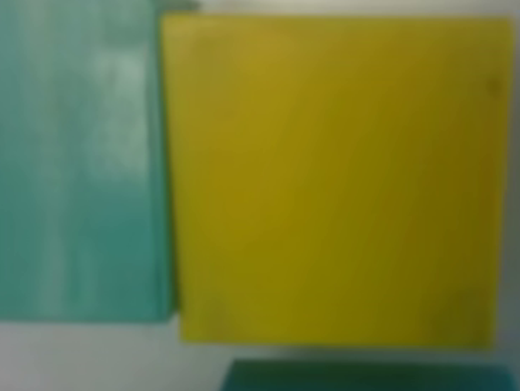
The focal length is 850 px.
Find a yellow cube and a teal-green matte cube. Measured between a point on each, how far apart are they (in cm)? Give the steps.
Yellow cube: at (340, 142), depth ≈ 9.8 cm
Teal-green matte cube: at (20, 182), depth ≈ 9.9 cm
Offset in the image plane ≈ 3.7 cm
Depth offset = 9.9 − 9.8 = 0.1 cm
Distance = √(offset in the image plane² + depth offset²) = √(3.7² + 0.1²) = 3.7 cm
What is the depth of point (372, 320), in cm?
10.4
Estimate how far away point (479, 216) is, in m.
0.10
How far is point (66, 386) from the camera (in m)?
0.15
